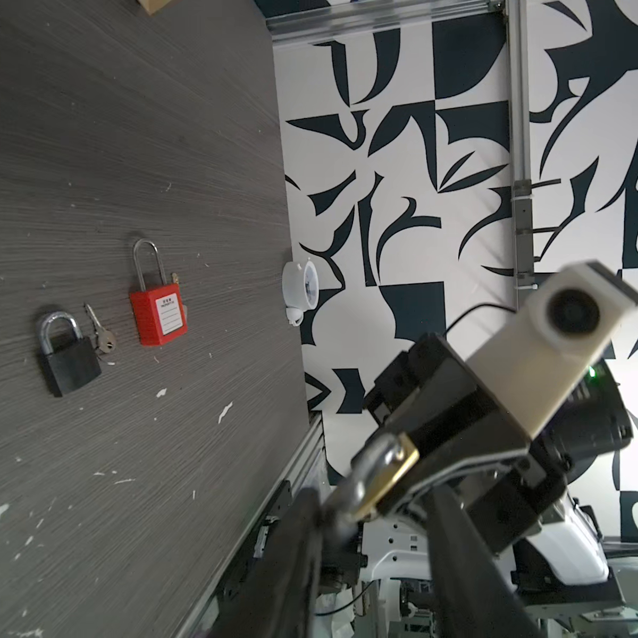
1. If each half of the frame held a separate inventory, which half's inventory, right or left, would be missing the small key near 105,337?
right
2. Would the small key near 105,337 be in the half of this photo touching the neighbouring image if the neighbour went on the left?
yes
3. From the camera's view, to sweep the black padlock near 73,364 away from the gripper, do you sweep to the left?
yes
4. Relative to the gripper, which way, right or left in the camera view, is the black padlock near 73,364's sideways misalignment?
left
